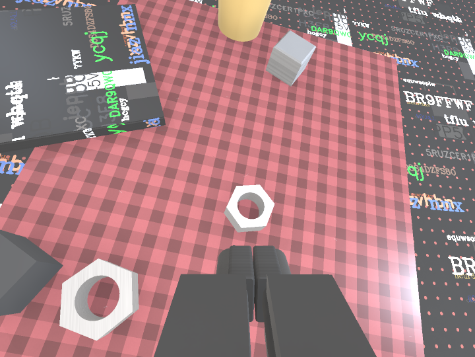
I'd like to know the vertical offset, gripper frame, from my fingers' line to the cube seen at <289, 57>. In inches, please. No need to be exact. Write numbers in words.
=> Up: four inches.
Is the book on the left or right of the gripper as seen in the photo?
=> Left.
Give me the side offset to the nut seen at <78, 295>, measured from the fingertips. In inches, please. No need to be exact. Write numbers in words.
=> Left: four inches.
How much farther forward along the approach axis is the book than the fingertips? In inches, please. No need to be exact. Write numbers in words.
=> Five inches.
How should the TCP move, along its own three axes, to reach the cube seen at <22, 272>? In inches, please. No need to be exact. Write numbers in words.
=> Left: five inches, down: one inch, forward: one inch.
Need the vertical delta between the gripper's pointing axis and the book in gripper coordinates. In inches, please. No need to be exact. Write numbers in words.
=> Up: four inches.
